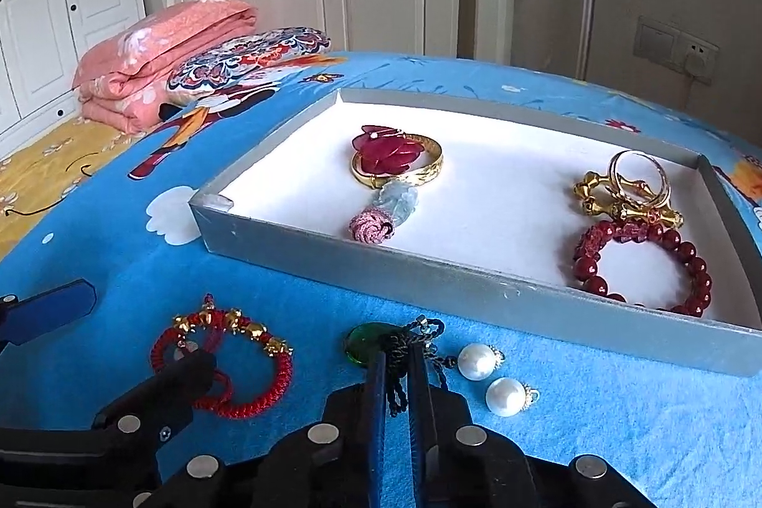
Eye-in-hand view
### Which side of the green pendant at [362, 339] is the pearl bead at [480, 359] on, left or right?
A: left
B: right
B

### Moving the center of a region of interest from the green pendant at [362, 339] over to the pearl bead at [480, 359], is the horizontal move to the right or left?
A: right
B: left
A

